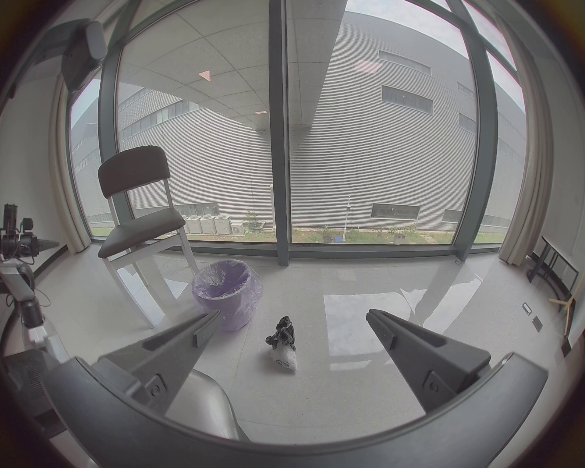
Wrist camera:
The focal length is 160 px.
the surface at [268, 333] distance from lens = 23.2 inches
the surface at [341, 218] depth value = 37.8 inches
Distance (the surface at [268, 333], the surface at [276, 112]) = 37.1 inches
lens-to-surface at [271, 359] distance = 19.1 inches
the surface at [234, 219] or the surface at [276, 112] in front = the surface at [276, 112]
the surface at [412, 233] z distance from camera = 37.3 inches
range to the surface at [219, 201] = 38.5 inches
